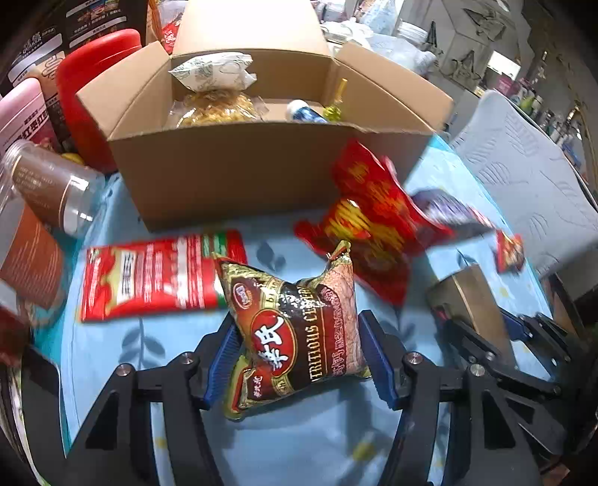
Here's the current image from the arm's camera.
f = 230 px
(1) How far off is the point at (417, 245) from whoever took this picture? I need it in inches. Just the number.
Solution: 4.8
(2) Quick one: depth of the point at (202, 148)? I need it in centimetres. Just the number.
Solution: 10.5
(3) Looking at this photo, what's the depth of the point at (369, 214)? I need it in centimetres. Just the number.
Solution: 14.0
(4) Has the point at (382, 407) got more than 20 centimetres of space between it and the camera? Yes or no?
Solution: no
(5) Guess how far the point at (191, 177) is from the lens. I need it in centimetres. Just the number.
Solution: 12.0
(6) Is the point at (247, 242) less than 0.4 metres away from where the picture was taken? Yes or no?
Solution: yes
